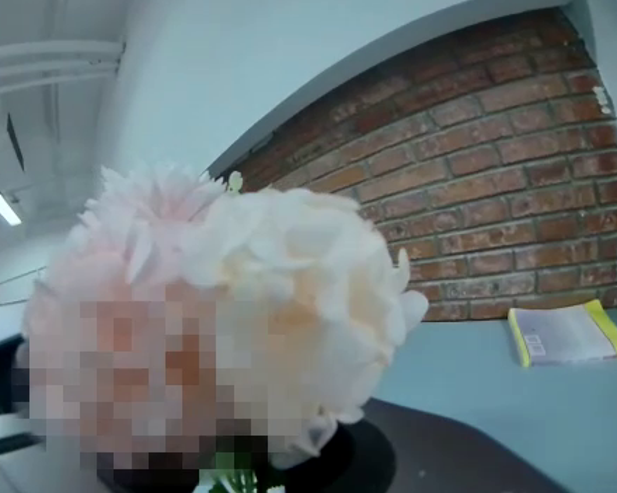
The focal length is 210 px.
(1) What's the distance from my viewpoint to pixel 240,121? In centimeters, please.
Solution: 57.2
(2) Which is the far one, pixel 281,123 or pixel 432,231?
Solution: pixel 281,123
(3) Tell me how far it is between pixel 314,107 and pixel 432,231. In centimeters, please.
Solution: 46.4
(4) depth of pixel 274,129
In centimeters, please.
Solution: 62.5
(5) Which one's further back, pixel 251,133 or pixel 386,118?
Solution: pixel 251,133
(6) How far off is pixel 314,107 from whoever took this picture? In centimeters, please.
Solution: 59.2
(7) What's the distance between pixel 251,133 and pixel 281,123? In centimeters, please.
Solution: 9.3
